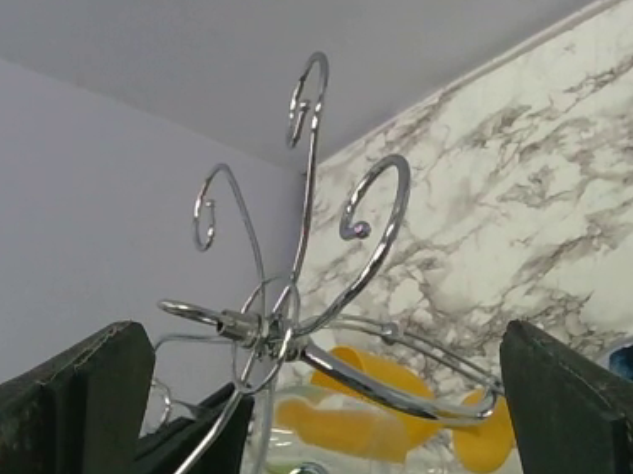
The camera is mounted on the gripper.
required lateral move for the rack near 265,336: Left.
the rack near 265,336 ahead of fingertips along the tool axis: 78 millimeters.
